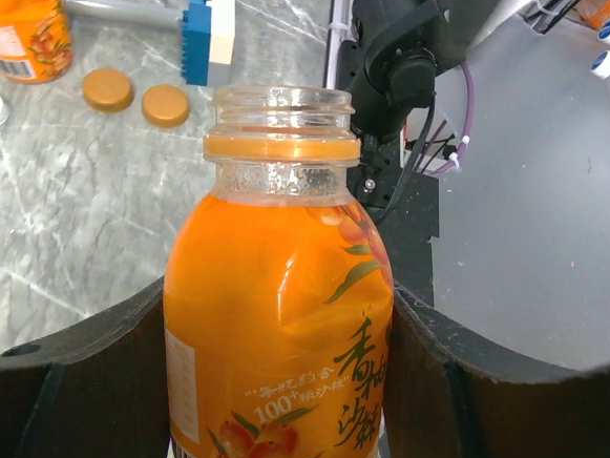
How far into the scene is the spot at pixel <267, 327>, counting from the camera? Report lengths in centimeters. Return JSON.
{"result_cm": 8.7}
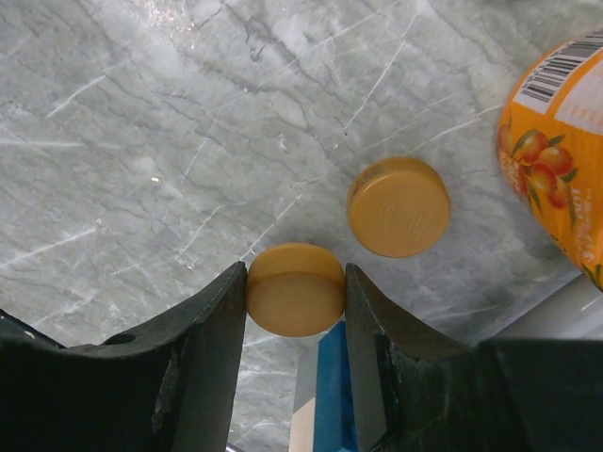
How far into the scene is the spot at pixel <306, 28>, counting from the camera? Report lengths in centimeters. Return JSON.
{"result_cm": 12.3}
